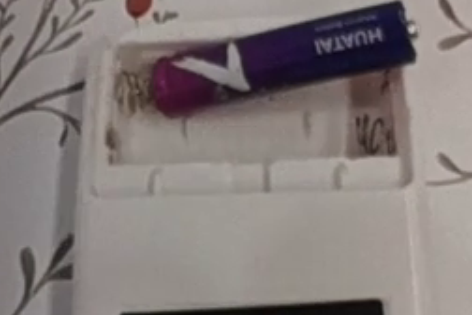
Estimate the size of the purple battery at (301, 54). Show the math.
Actual size ≈ 4.3 cm
Endpoints: (153, 88), (412, 30)
Apparent size = √((412 - 153)² + (88 - 30)²) = 265 px
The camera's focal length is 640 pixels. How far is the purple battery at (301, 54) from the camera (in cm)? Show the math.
Distance from the camera = focal length × actual size / apparent size = 640 × 4.3 / 265 = 10.4 cm
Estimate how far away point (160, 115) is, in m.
0.105
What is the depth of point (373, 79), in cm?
10.3
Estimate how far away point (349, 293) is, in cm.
8.9
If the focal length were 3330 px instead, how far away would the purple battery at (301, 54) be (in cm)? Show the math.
Distance from the camera = focal length × actual size / apparent size = 3330 × 4.3 / 265 = 54.0 cm
